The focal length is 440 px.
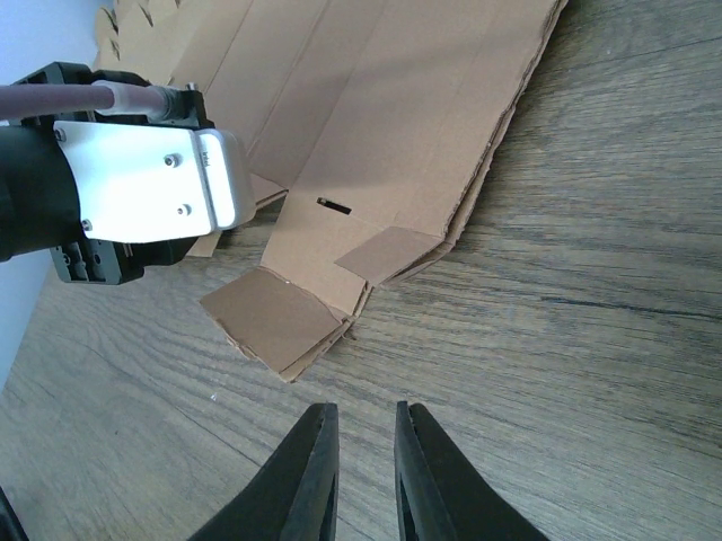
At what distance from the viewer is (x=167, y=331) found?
14.60 inches

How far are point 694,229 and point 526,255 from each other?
0.199 ft

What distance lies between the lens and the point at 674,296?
15.6 centimetres

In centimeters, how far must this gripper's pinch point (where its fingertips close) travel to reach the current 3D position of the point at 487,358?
11.2

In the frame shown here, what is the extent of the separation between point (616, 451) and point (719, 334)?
53 mm

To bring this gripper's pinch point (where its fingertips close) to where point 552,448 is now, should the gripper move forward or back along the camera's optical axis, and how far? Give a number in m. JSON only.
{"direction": "forward", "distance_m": 0.072}

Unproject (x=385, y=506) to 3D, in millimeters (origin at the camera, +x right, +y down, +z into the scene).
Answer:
(12, 110, 203)

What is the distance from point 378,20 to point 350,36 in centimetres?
2.2

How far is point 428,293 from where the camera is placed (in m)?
0.22

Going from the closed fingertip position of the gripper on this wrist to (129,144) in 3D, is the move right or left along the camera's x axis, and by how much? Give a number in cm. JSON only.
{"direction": "left", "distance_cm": 9.4}

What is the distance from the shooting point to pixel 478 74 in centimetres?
23.2

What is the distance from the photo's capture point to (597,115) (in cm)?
19.3

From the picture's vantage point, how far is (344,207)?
10.36 inches

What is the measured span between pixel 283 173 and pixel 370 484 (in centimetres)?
20.0

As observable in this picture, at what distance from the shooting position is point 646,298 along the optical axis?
0.16 m

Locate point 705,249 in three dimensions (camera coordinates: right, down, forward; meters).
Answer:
(0.123, -0.007, 0.155)

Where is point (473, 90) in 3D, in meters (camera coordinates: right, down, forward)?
(0.060, -0.095, 0.231)

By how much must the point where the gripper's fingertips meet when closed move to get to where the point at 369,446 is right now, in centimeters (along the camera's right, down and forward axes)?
(0.4, 5.3, 12.2)

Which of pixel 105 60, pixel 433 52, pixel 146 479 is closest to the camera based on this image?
pixel 433 52

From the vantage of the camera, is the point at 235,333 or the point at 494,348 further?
the point at 235,333

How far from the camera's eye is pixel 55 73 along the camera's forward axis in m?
0.19

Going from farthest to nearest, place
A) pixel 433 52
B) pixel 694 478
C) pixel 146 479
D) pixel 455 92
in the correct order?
pixel 146 479, pixel 433 52, pixel 455 92, pixel 694 478

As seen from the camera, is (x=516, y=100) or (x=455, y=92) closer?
(x=516, y=100)

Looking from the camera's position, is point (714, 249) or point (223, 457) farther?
point (223, 457)

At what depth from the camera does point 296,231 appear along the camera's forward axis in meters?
0.28

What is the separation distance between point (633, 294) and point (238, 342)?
18.4 cm

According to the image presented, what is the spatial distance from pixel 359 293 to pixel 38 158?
0.525 feet
